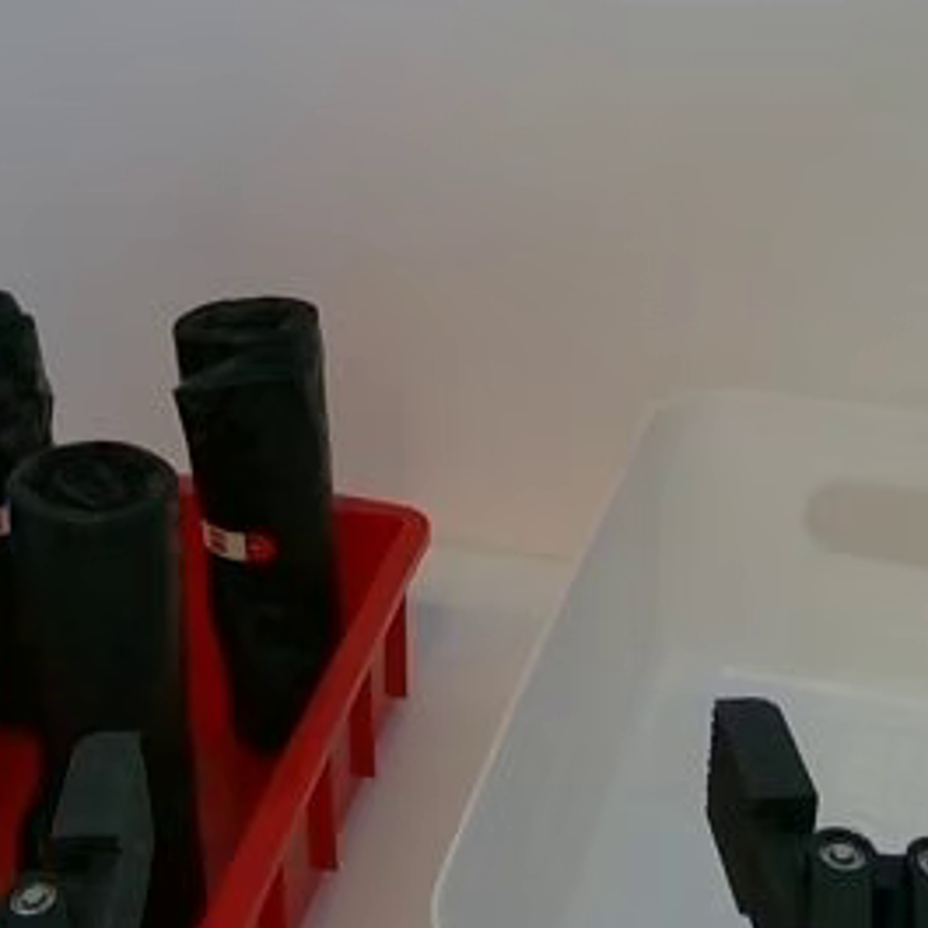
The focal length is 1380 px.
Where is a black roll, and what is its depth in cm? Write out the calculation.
Position in the image: (250, 355)
Edge pixels: (204, 529), (330, 519)
Span in pixels = sqrt((330 - 204)^2 + (529 - 519)^2) = 126 px
Actual span: about 4.2 cm
Distance from the camera = focal length * actual span / span in pixels = 1380 * 4.2 / 126 = 46.0 cm
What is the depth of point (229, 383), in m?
0.425
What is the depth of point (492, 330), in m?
0.586
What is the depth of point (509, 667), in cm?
54.9
